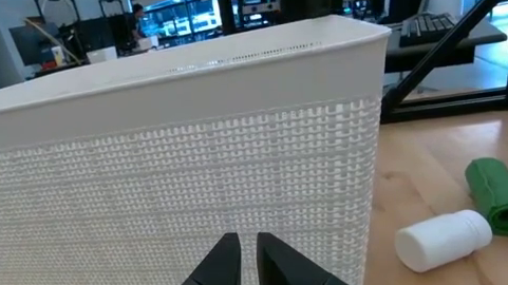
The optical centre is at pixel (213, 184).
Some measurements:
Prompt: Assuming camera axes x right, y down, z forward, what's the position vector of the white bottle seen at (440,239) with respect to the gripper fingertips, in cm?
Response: [18.5, 2.8, 18.1]

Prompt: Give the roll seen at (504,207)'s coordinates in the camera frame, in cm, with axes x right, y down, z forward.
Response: [26.6, 2.1, 30.8]

